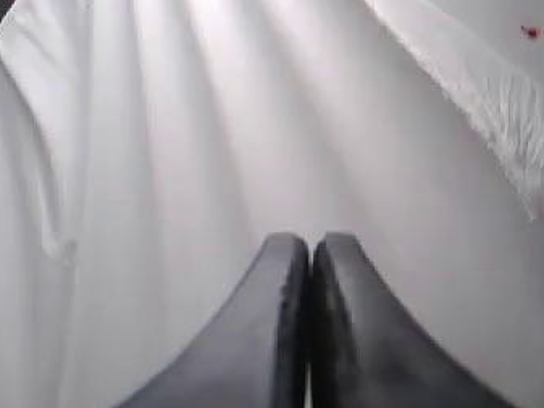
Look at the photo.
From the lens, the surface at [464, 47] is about ninety centimetres away.
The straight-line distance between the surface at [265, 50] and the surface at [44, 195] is thirty-four centimetres.
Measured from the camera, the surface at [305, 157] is ninety-seven centimetres away.
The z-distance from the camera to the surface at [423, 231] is ninety-six centimetres.
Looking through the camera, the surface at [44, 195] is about one hundred three centimetres away.
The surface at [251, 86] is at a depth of ninety-seven centimetres.
